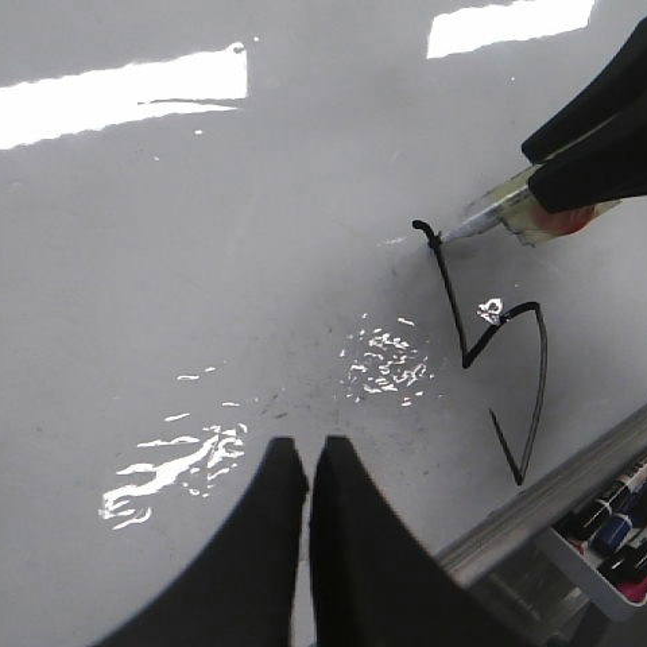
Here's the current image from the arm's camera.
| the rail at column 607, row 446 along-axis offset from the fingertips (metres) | 0.204 |
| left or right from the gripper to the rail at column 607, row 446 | right |
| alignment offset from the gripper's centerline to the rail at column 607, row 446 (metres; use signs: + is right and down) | [0.160, 0.126] |
